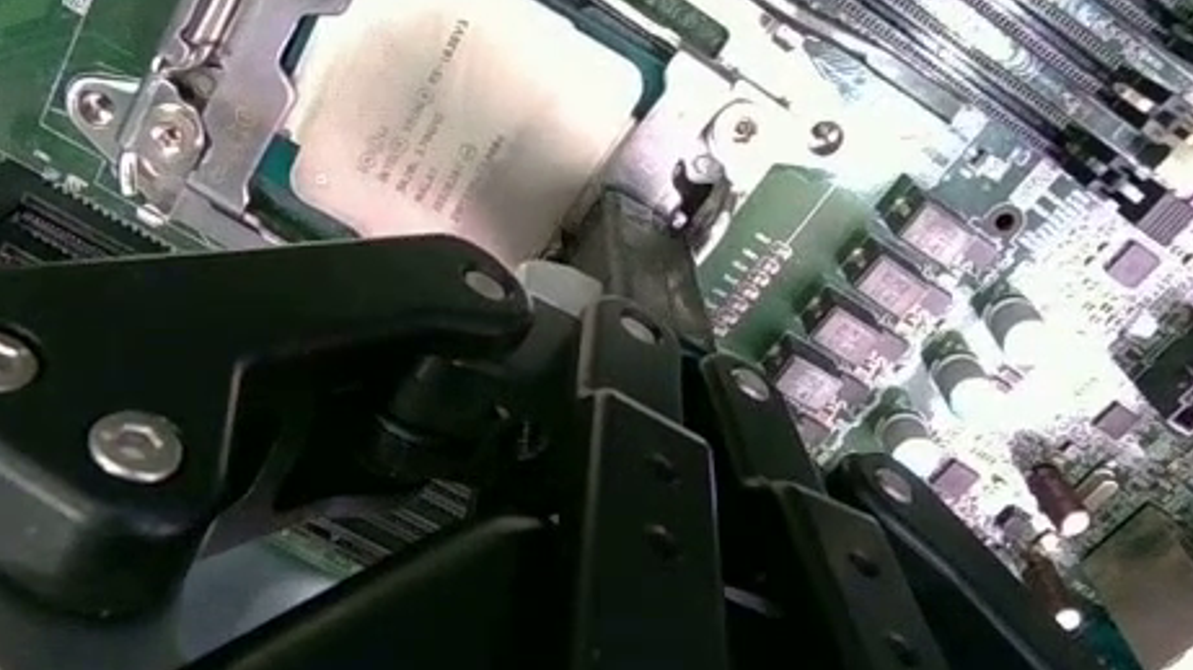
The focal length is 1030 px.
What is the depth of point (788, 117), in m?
0.149
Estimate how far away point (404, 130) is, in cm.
14.6
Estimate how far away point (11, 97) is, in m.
0.155
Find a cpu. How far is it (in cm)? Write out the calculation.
Pixel: (467, 97)
Opposite edges: (316, 39), (575, 195)
Size in pixels = sqrt((575 - 316)^2 + (195 - 39)^2) = 302 px
True size ≈ 4.2 cm
Distance = focal length * true size / size in pixels = 1030 * 4.2 / 302 = 14.3 cm
